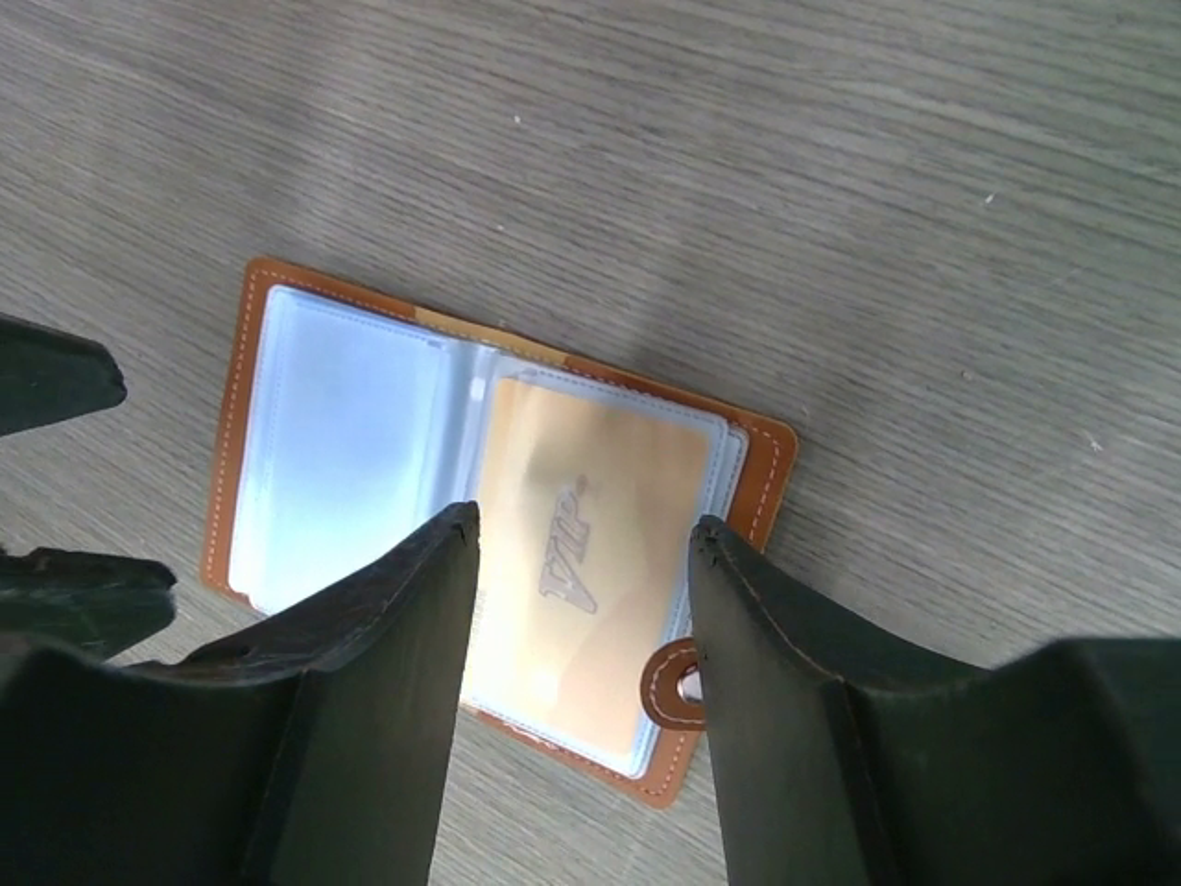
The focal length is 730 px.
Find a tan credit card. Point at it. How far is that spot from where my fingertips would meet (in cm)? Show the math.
Where the fingertips would meet: at (579, 529), depth ≈ 14.9 cm
Tan credit card: at (587, 484), depth ≈ 17.2 cm
Forward = object depth - fingertip depth = 17.2 - 14.9 = 2.3 cm
Right of the fingertips ≈ 0.1 cm
Down from the fingertips ≈ -0.8 cm
Total distance = sqrt(forward^2 + right^2 + down^2) = sqrt(2.3^2 + 0.1^2 + (-0.8)^2) = 2.4 cm
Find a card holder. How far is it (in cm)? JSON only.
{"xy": [375, 410], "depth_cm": 19.1}
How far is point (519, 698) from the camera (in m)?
0.188
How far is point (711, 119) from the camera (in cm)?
15.8
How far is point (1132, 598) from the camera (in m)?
0.142
